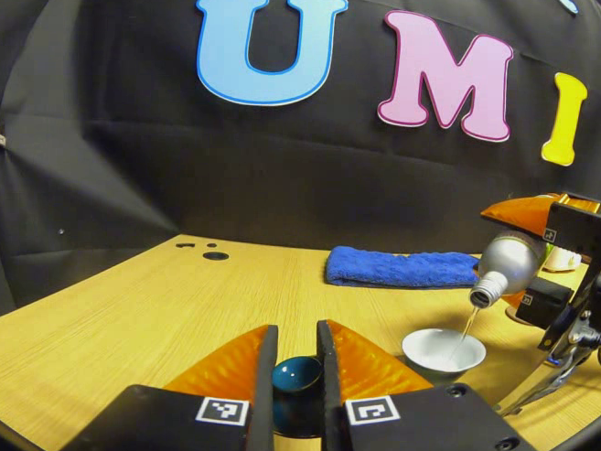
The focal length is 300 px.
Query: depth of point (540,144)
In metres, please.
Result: 0.573 metres.
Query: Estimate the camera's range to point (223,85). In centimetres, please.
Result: 51.6 centimetres.
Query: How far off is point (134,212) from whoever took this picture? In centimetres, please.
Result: 62.5 centimetres.
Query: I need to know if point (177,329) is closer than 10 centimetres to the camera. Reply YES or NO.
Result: NO.
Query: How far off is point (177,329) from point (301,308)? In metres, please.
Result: 0.170 metres.
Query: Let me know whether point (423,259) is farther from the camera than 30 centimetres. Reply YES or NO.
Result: YES.
